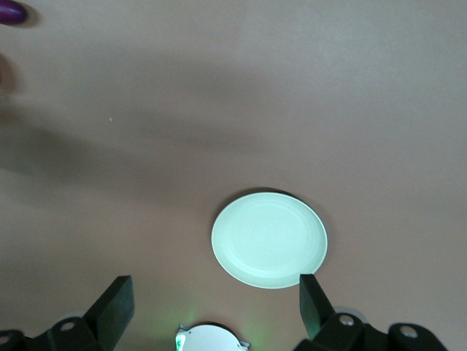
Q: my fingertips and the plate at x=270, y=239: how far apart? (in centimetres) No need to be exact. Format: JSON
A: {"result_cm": 42}
